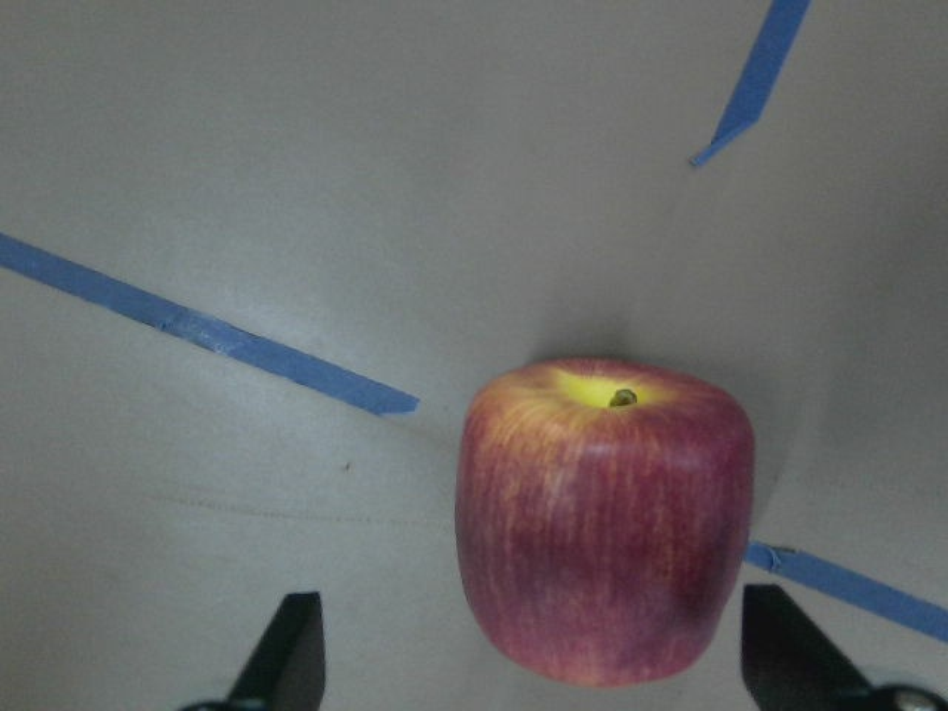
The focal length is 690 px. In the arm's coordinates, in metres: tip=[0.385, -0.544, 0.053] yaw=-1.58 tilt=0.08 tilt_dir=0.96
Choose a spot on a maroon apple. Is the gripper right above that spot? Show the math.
Maroon apple: at (608, 470)
Going straight down, the gripper lands at: (527, 603)
Error right in the image ~ 0.017 m
Error up in the image ~ 0.035 m
Image right, in the arm's axes = (cos(yaw), sin(yaw)) = (cos(-1.58), sin(-1.58)) = (-0.009, -1.000)
Image up, in the arm's axes = (-sin(yaw), cos(yaw)) = (1.000, -0.009)
Move = error right * image right + error up * image up = 0.017 * (-0.009, -1.000) + 0.035 * (1.000, -0.009) = (0.035, -0.017) m
Goal = tip + move = (0.385, -0.544) + (0.035, -0.017) = (0.420, -0.561) m
Length of the move = sqrt(0.035**2 + (-0.017)**2) = 0.039 m
Lined up (within 0.02 m)? 0.039 >= 0.02, so no
